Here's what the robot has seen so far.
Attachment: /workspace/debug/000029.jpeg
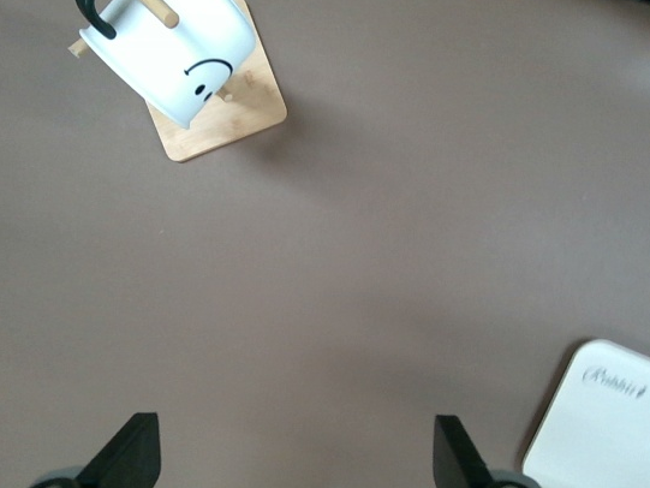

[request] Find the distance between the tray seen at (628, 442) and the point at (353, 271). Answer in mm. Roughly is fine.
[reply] 440 millimeters
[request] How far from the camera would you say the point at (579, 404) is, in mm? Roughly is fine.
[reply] 609 millimeters
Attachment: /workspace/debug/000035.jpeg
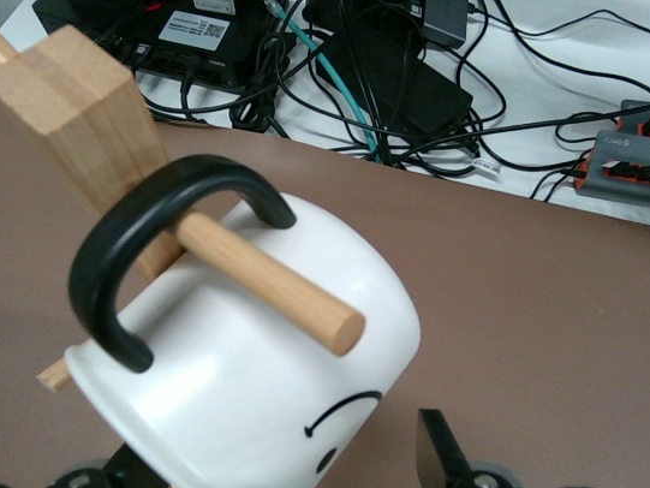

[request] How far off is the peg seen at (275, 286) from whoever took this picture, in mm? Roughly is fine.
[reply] 97 millimeters
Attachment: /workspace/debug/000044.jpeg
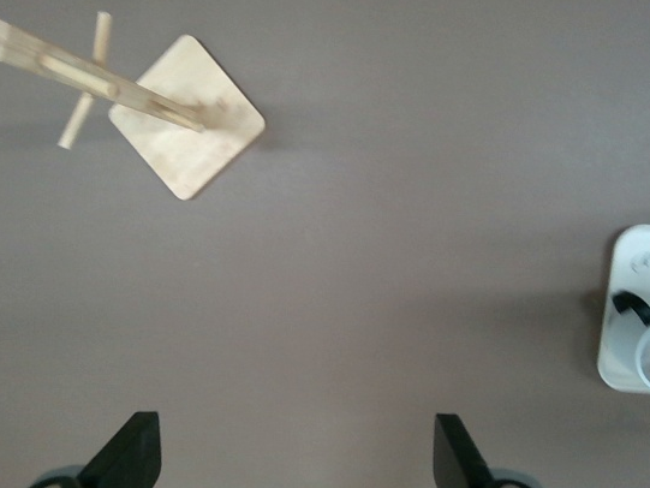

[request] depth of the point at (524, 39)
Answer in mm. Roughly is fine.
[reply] 591 millimeters
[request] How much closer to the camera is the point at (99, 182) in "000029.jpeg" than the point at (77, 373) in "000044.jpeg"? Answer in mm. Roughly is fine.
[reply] 98 millimeters
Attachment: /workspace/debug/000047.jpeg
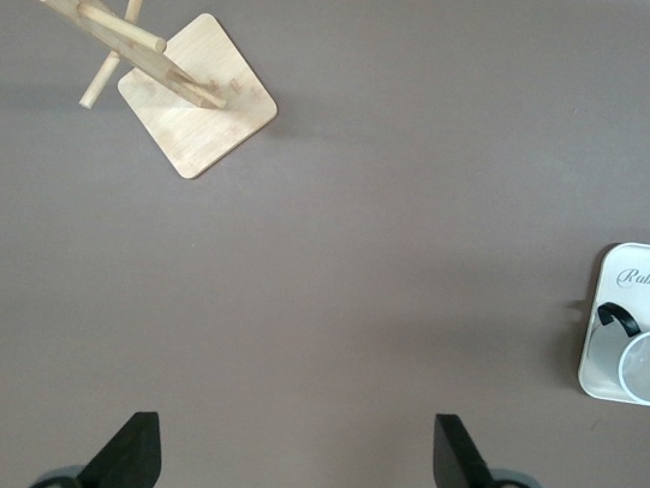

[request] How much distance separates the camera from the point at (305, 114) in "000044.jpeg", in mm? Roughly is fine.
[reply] 627 millimeters
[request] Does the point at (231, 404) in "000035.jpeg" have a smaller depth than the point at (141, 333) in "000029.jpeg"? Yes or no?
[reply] yes
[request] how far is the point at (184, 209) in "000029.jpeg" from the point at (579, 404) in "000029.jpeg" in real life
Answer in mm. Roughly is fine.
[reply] 582 millimeters
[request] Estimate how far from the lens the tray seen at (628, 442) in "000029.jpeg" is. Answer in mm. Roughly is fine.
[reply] 611 millimeters
